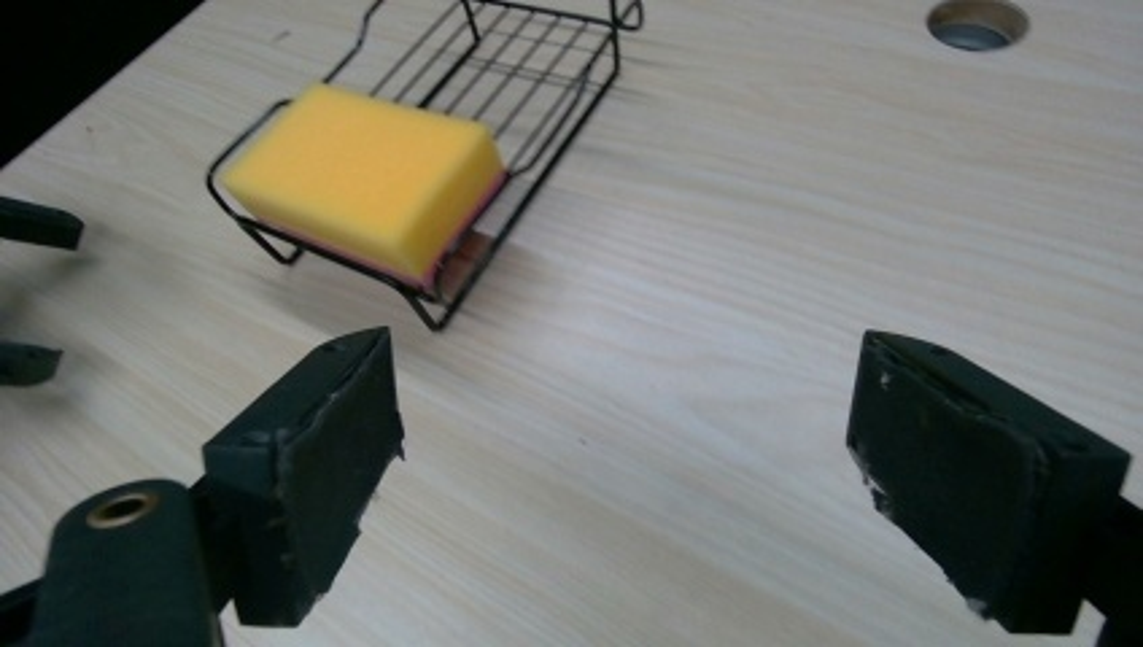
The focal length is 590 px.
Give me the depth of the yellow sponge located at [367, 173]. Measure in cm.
I'd say 24.6 cm.
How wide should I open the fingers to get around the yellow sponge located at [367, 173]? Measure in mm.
It measures about 71 mm.
